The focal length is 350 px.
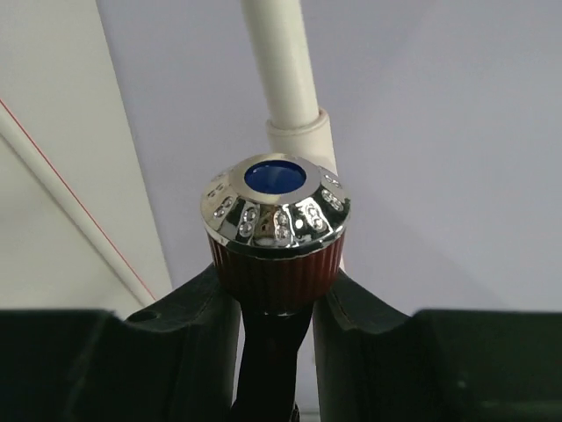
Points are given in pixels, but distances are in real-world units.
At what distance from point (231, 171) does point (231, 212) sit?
15 mm

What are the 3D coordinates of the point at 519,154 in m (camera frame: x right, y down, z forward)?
(0.396, -0.094, 0.568)

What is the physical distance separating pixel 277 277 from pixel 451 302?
2.241 feet

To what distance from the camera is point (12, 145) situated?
0.42 m

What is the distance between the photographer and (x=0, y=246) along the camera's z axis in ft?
1.31

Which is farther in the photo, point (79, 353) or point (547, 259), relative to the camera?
point (547, 259)

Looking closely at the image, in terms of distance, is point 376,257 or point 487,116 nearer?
point 487,116

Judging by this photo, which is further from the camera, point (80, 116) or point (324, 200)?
point (80, 116)

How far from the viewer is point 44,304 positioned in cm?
44.3

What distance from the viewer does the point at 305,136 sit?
6.73 inches

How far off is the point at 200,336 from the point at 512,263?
2.349 ft

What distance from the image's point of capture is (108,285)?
56.3 cm

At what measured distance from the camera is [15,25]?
0.45 meters

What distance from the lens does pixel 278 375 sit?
0.351ft

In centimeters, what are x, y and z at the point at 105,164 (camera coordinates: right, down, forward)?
(-30.6, -7.9, 59.2)

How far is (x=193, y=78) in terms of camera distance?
634mm

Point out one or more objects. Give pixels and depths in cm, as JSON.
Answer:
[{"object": "tap", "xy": [274, 272], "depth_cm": 8.7}]
